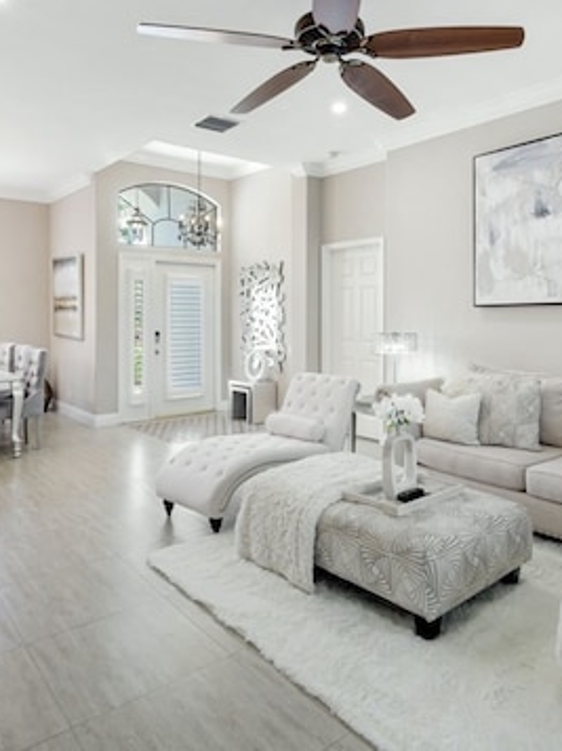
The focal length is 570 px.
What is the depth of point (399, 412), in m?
2.705
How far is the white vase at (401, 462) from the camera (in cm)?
272.7
